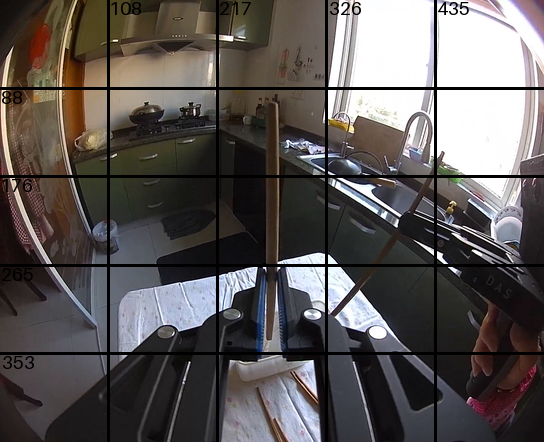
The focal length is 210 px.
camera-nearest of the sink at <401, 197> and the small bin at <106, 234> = sink
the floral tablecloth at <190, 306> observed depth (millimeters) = 415
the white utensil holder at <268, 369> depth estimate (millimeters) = 254
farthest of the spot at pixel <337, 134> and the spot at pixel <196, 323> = spot at pixel <337, 134>
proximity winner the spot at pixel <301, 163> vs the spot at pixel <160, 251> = spot at pixel <301, 163>
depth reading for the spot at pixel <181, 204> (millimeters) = 1788
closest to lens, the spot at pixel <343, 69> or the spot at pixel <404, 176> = spot at pixel <404, 176>
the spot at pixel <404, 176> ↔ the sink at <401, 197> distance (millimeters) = 164
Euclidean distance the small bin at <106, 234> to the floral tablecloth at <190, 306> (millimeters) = 1382
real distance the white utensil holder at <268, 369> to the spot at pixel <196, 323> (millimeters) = 198
